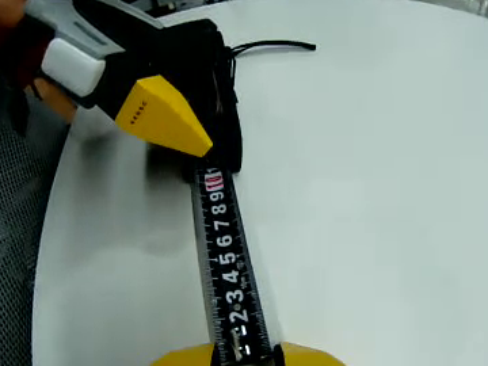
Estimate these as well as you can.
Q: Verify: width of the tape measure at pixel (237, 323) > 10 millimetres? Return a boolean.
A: true
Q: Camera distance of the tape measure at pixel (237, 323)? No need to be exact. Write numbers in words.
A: one hundred fifteen millimetres
